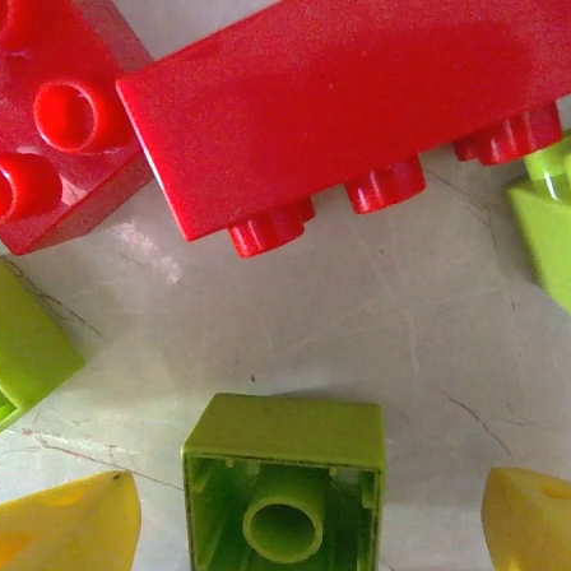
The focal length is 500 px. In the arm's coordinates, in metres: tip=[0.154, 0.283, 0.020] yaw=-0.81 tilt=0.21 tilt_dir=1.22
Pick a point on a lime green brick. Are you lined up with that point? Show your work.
Lime green brick: pixel (286, 474)
Going straight down, the gripper lands at: (309, 496)
Offset right in the image ~ -0.004 m
Offset up in the image ~ 0.008 m
Image right, in the arm's axes = (cos(yaw), sin(yaw)) = (cos(-0.81), sin(-0.81)) = (0.689, -0.724)
Image up, in the arm's axes = (-sin(yaw), cos(yaw)) = (0.724, 0.689)
Move = offset right * image right + offset up * image up = -0.004 * (0.689, -0.724) + 0.008 * (0.724, 0.689) = (0.003, 0.008) m
New position = tip + move = (0.154, 0.283) + (0.003, 0.008) = (0.157, 0.291) m
Distance to move = sqrt(0.003**2 + 0.008**2) = 0.009 m
Lined up (within 0.02 m)? 0.009 < 0.02, so yes
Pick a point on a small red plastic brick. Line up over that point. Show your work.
Small red plastic brick: pixel (8, 96)
Going straight down, the gripper lands at: (309, 496)
Offset right in the image ~ -0.039 m
Offset up in the image ~ 0.069 m
Image right, in the arm's axes = (cos(yaw), sin(yaw)) = (cos(-0.81), sin(-0.81)) = (0.689, -0.724)
Image up, in the arm's axes = (-sin(yaw), cos(yaw)) = (0.724, 0.689)
Move = offset right * image right + offset up * image up = -0.039 * (0.689, -0.724) + 0.069 * (0.724, 0.689) = (0.023, 0.076) m
New position = tip + move = (0.154, 0.283) + (0.023, 0.076) = (0.177, 0.359) m
Distance to move = sqrt(0.023**2 + 0.076**2) = 0.079 m
Lined up to begin with (within 0.02 m)? 0.079 >= 0.02, so no
